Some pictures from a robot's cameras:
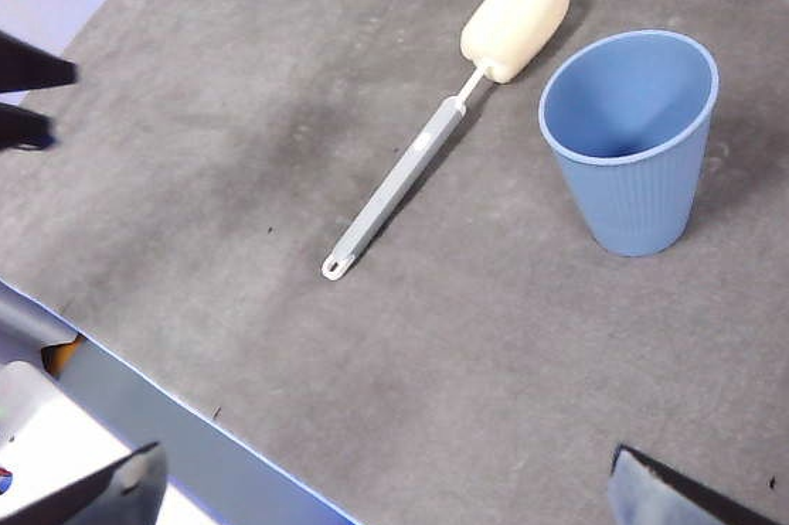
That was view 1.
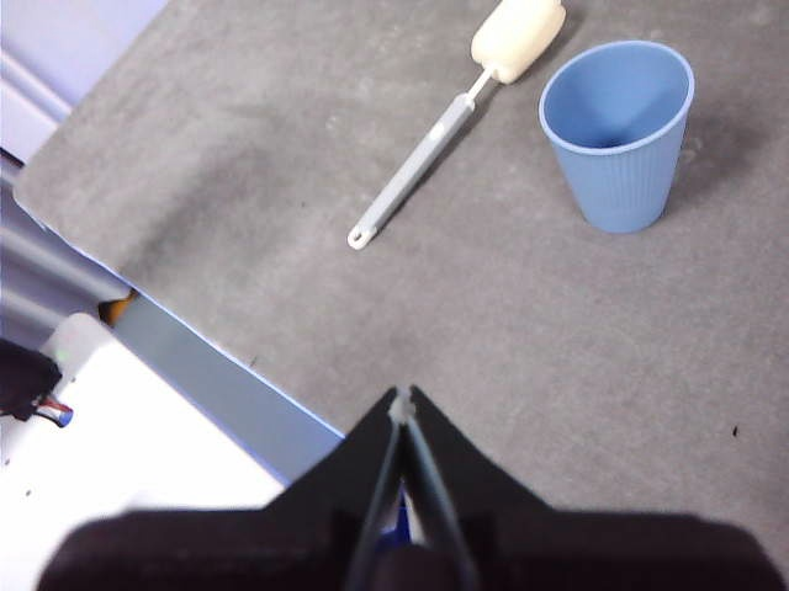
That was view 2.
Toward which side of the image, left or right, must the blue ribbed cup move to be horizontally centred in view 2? Left.
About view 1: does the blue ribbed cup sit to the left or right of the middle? Right.
